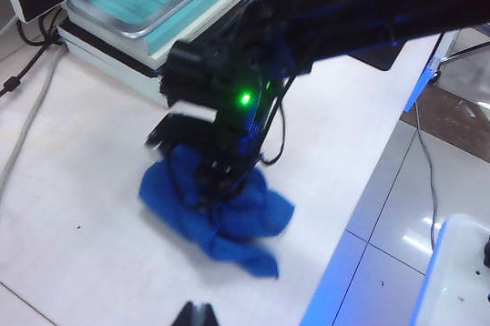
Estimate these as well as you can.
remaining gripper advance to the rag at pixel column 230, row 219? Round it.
Only counting the approach direction, the rag at pixel column 230, row 219 is forward of the fingertip plane by 0.33 m.
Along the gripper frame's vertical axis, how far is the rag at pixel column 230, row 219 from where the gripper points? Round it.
The up/down move of the end effector in its own frame that lines it up with the rag at pixel column 230, row 219 is 0.25 m down.
